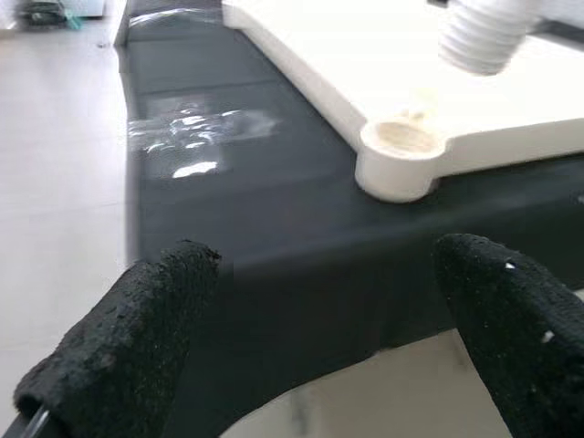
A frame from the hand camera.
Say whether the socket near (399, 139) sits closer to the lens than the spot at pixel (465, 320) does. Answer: nope
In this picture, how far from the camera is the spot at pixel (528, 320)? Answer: 6.6 centimeters
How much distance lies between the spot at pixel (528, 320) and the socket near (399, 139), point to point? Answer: 22.9 centimeters
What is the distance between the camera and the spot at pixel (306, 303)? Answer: 22.9 centimeters
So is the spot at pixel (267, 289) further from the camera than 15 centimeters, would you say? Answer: yep
